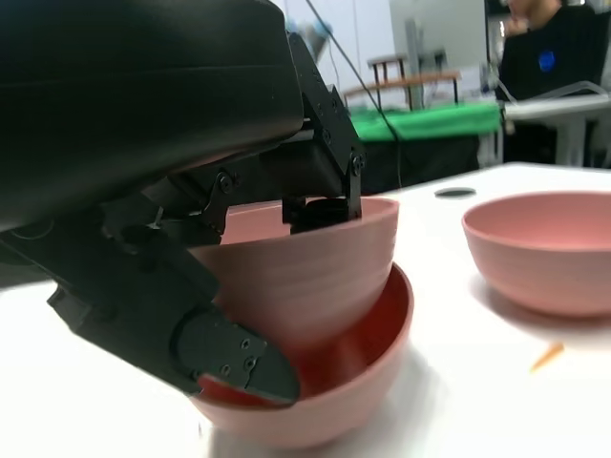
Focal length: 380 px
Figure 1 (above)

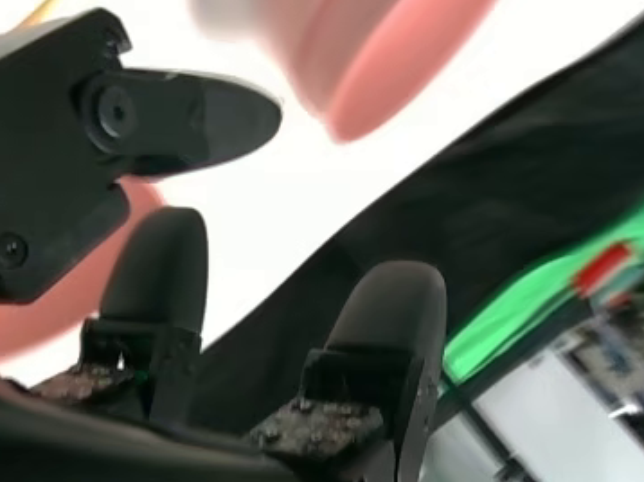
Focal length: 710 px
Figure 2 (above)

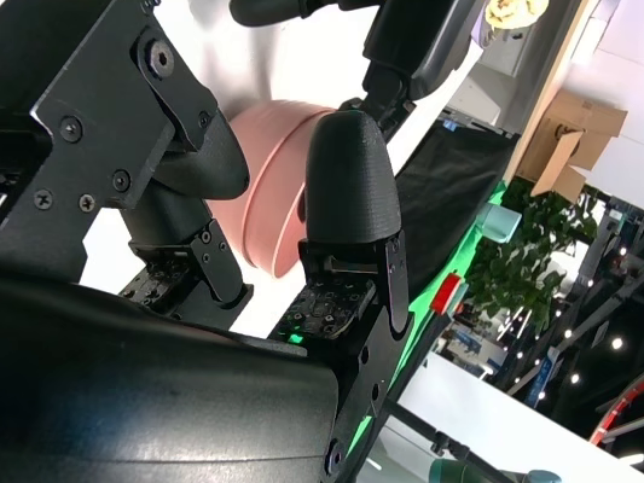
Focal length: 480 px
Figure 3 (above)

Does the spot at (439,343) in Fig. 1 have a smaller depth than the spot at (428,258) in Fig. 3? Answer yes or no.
Yes.
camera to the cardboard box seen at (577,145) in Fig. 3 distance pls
208.3 centimeters.
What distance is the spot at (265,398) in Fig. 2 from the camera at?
95.6 centimeters.
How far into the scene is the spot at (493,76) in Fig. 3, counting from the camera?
199.5 centimeters.
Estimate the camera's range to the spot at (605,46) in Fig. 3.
184.4 centimeters.
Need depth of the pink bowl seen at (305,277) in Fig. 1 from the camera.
12.4 centimeters.
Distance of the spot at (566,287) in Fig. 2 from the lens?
100.5 centimeters.
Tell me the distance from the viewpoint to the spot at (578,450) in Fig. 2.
202.9 centimeters.
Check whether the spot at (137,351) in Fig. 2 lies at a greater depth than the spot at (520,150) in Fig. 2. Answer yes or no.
No.
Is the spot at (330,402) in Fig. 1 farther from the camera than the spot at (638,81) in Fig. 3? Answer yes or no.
No.
